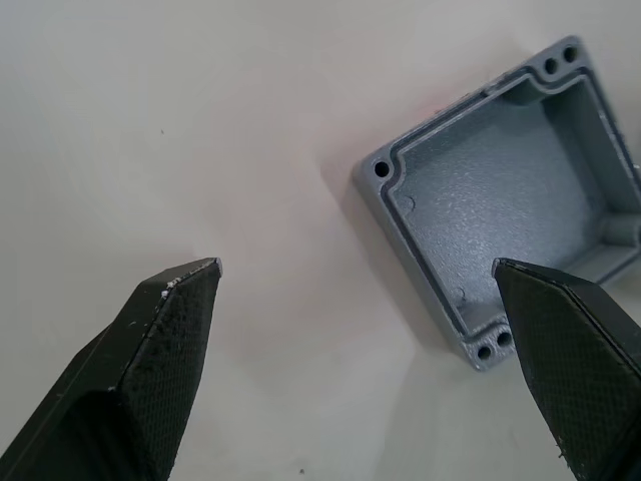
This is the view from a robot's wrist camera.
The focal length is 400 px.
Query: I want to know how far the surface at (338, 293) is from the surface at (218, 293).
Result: 1.4 inches.
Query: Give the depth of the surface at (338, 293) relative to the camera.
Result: 4.6 inches.
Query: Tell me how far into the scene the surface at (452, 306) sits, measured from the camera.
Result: 4.4 inches.
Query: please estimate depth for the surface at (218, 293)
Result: 4.4 inches.
